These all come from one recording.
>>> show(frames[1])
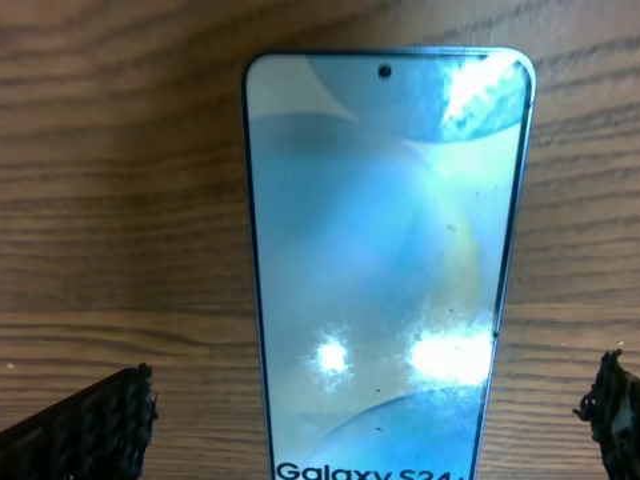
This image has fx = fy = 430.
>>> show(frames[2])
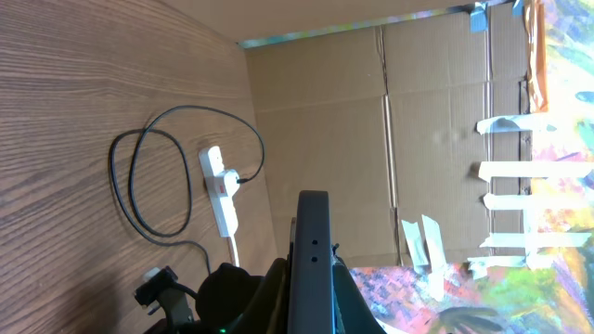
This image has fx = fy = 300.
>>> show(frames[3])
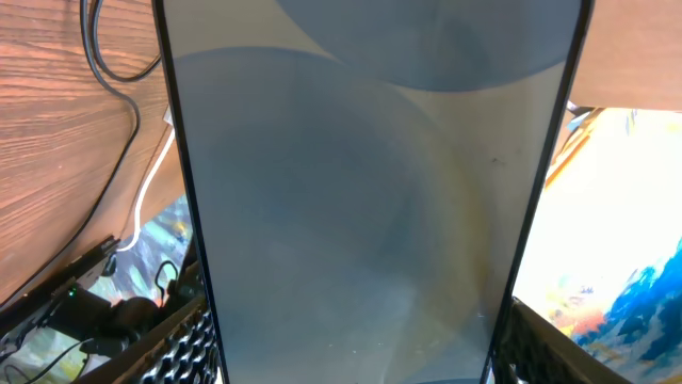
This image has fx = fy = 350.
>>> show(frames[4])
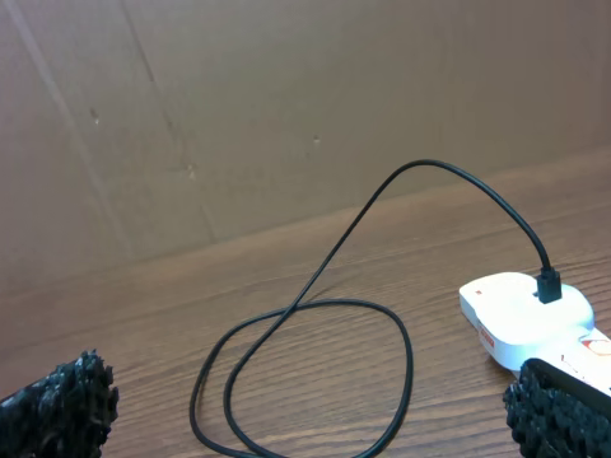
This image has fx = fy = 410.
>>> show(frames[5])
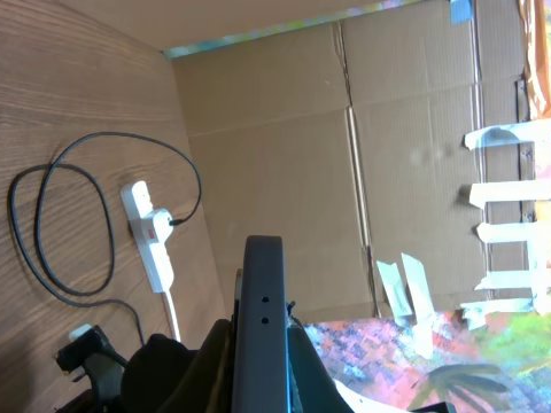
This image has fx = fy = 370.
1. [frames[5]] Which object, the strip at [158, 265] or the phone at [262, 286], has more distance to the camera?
Of the two, the strip at [158, 265] and the phone at [262, 286], the farther is the strip.
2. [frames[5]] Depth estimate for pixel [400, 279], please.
The picture puts pixel [400, 279] at a depth of 107.5 cm.
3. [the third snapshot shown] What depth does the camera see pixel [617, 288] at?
The camera is separated from pixel [617, 288] by 110.9 cm.
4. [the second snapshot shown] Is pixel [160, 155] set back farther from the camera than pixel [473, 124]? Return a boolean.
false
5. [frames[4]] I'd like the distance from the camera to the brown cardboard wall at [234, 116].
The range from the camera to the brown cardboard wall at [234, 116] is 57.8 cm.
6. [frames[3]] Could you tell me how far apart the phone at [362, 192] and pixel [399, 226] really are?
Pixel [399, 226] lies at a distance from the phone at [362, 192] of about 1.1 cm.
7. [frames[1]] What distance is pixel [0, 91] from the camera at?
Along the camera's viewing axis, pixel [0, 91] is 13.0 cm out.
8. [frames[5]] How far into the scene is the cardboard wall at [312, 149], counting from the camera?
The range from the camera to the cardboard wall at [312, 149] is 100.2 cm.
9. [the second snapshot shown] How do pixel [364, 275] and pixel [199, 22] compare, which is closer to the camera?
Measured from the camera, the closer of pixel [364, 275] and pixel [199, 22] is pixel [199, 22].
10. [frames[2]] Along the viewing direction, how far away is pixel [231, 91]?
The camera is separated from pixel [231, 91] by 83.5 cm.
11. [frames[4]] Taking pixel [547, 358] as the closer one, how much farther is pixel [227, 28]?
The distance from the camera to pixel [227, 28] exceeds that to pixel [547, 358] by 27.6 cm.
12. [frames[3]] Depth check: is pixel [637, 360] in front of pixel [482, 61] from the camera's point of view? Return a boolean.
false
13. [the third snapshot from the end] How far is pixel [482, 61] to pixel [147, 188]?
The distance from pixel [482, 61] to pixel [147, 188] is 71.7 cm.
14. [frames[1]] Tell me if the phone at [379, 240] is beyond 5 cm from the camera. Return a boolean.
true
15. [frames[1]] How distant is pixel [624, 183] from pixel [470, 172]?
The straight-line distance between pixel [470, 172] and pixel [624, 183] is 4.8 cm.
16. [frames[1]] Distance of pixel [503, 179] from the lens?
Pixel [503, 179] sits 11.1 cm from the camera.
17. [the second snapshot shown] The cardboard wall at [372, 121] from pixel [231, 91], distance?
Measured point to point, the cardboard wall at [372, 121] and pixel [231, 91] are 45.0 cm apart.
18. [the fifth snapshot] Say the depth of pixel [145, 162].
Pixel [145, 162] appears at a camera distance of 71.9 cm.
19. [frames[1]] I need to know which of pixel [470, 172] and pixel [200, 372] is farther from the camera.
Comparing pixel [470, 172] with pixel [200, 372], the object at greater depth is pixel [200, 372].
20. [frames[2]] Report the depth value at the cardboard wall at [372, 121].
Relative to the camera, the cardboard wall at [372, 121] sits at a depth of 97.2 cm.
